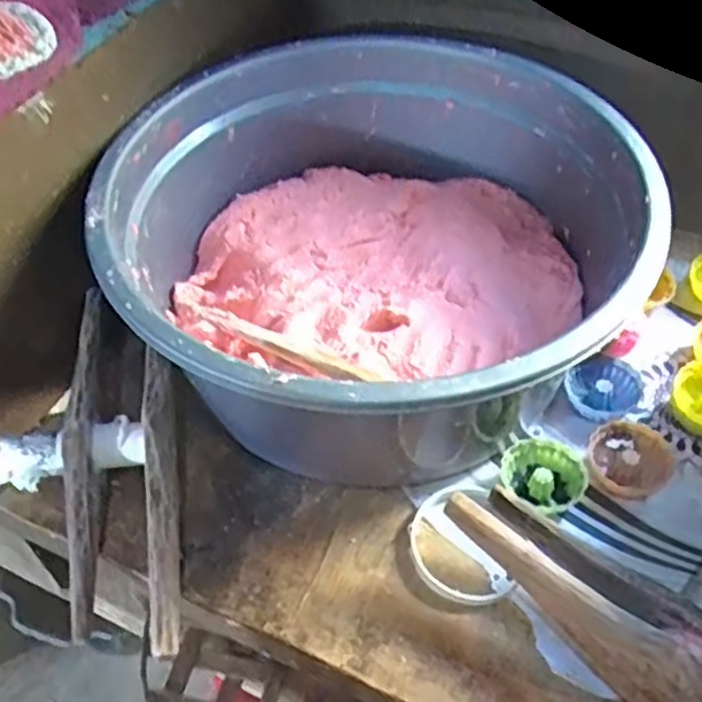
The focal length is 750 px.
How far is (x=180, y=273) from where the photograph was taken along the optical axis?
2.191 feet

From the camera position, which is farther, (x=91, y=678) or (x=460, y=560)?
(x=91, y=678)

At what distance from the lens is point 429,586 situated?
526 millimetres

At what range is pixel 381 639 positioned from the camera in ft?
1.655

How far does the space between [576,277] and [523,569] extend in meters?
0.273

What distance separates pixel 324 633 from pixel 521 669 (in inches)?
5.19

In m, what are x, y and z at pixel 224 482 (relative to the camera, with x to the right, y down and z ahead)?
(-0.100, 0.103, 0.591)

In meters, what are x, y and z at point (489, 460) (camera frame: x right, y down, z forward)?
(0.109, 0.087, 0.593)

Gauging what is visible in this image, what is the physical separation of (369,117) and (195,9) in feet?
0.605

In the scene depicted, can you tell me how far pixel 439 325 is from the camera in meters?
0.599

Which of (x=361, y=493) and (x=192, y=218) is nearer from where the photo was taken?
(x=361, y=493)

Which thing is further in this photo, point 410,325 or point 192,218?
point 192,218

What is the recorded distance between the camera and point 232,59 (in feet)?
2.217

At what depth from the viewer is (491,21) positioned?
75.3cm

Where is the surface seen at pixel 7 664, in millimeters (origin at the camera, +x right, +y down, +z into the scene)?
(-550, 502, 1202)

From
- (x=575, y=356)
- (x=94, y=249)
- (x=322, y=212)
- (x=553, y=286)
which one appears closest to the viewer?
(x=575, y=356)

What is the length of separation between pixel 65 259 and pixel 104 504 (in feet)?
0.626

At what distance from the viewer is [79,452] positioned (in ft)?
1.738

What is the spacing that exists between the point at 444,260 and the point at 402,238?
1.96 inches

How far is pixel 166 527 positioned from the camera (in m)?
0.524

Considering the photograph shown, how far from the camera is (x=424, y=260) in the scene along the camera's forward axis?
2.138 feet

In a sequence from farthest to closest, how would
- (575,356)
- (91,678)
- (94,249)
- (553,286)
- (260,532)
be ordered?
(91,678), (553,286), (260,532), (94,249), (575,356)

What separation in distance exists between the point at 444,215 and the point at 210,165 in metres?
0.214
